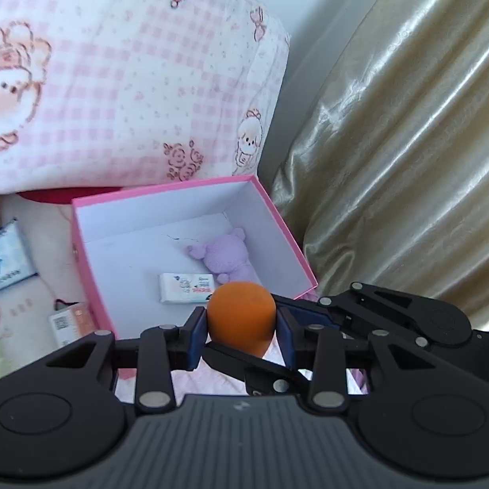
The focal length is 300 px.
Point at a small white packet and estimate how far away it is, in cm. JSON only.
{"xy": [186, 288], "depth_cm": 41.4}
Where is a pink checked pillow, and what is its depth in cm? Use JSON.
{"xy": [110, 99], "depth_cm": 34.6}
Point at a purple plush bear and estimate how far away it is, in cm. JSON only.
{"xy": [225, 258], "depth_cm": 45.7}
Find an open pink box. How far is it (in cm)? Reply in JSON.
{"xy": [289, 238], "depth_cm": 44.3}
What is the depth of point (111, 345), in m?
0.09
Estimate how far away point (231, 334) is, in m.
0.14
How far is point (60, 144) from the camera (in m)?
0.31
